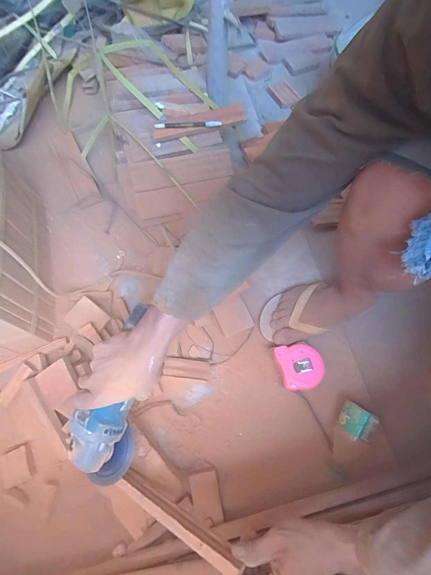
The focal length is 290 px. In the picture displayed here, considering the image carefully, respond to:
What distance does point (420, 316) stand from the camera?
62.6 centimetres

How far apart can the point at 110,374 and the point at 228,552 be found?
0.842 ft

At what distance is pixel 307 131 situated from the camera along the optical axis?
0.900ft

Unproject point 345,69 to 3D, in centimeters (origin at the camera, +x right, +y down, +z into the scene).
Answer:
(10.4, -17.4, 23.5)

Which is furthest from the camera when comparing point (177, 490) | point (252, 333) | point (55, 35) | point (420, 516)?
point (55, 35)

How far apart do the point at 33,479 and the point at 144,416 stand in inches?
8.07

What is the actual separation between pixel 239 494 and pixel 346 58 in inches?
23.54

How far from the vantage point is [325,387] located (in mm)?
570

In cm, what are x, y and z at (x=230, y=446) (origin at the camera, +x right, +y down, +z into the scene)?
(2.8, 28.9, 53.4)

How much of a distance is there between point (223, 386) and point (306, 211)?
0.38 metres

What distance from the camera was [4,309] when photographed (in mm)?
471

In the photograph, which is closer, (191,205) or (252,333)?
(252,333)

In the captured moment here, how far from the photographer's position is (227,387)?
0.57 metres

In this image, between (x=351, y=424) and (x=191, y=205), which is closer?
(x=351, y=424)

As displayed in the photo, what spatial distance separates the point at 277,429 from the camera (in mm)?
545

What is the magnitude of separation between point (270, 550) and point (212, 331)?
0.35 meters

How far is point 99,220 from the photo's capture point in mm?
702

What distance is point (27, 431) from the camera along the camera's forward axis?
0.54 meters

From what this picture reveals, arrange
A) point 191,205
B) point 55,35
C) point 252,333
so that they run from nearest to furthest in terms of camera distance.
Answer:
point 252,333
point 191,205
point 55,35

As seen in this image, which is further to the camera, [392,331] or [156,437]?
[392,331]

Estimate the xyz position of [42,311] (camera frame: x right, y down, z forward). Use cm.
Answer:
(-34.1, 4.8, 58.1)

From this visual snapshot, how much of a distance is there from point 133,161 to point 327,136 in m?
0.52

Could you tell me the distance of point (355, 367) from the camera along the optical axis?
1.918 feet
